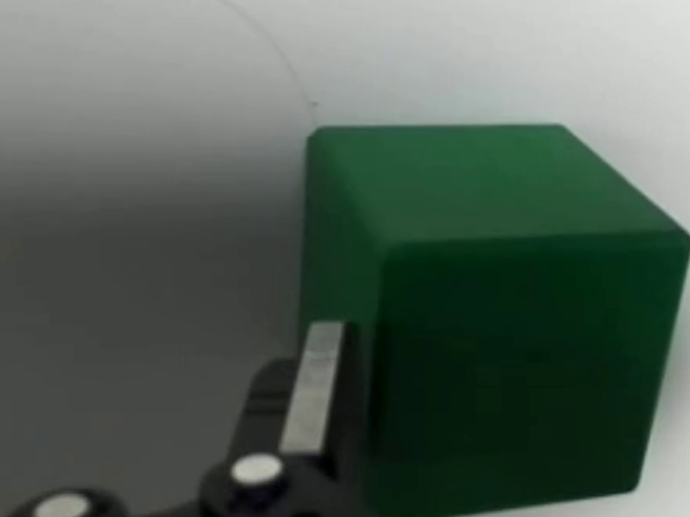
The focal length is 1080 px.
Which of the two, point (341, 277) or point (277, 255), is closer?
point (341, 277)

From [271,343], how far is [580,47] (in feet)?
0.270

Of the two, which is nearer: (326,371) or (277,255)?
(326,371)

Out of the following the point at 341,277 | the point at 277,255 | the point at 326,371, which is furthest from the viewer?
the point at 277,255

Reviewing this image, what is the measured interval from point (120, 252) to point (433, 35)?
2.66 inches

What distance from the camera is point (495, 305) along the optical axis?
159mm

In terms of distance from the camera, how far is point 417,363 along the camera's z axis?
16.1 centimetres

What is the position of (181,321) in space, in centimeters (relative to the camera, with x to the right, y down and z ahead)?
(-3.0, 1.2, 20.4)

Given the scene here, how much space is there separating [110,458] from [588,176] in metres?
0.106

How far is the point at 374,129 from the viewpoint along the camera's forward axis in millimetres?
194

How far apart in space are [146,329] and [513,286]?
0.250 feet

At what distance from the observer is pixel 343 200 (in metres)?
0.173

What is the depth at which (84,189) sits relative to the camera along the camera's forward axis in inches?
7.39

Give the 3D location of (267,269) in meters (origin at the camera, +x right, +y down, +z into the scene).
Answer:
(-0.014, 0.002, 0.204)

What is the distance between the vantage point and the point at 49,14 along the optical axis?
0.569 feet

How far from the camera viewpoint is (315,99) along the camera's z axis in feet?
0.627

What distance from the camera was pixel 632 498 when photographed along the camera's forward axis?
10.10 inches
